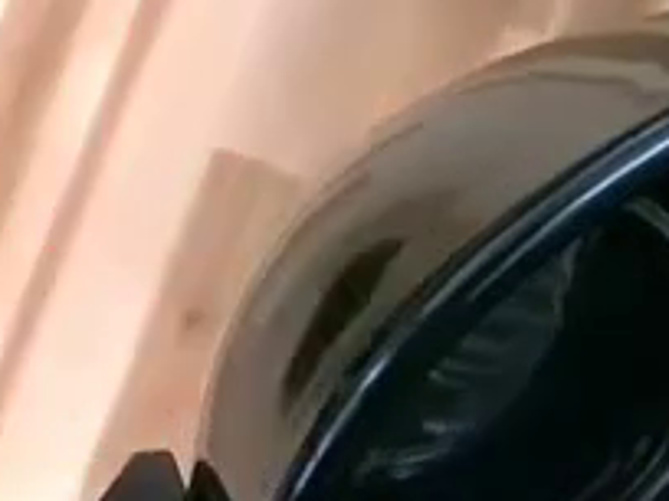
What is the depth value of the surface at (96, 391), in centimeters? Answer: 37 centimeters
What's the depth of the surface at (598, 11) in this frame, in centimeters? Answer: 40 centimeters
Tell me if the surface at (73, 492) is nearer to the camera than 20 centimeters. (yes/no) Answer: no
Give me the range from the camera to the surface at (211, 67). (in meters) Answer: 0.38 meters
